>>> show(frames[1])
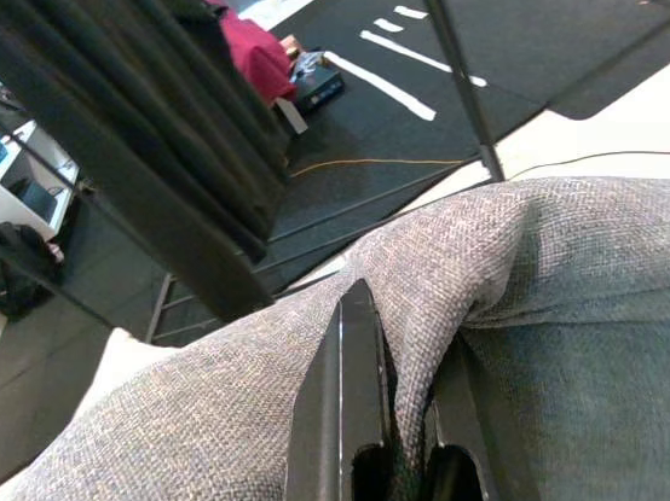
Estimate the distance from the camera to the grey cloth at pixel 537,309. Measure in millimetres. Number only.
95
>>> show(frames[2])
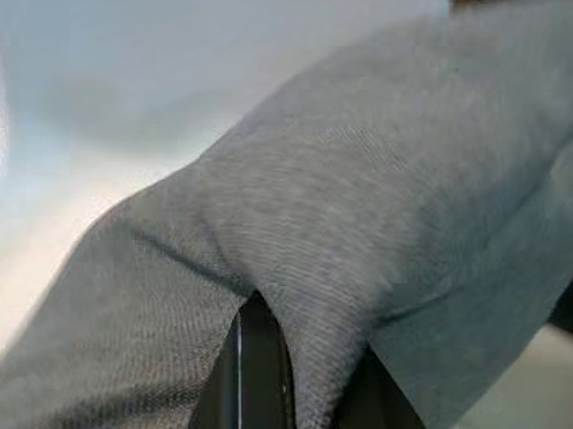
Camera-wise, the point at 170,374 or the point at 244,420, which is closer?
point at 244,420
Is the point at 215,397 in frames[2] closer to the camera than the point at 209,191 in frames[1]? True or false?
true
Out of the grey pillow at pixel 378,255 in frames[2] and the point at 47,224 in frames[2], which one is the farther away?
point at 47,224 in frames[2]
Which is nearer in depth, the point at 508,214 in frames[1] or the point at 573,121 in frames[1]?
point at 508,214 in frames[1]
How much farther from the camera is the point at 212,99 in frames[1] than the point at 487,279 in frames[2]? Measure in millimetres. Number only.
694
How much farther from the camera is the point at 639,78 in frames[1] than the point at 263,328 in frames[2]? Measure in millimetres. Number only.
1165
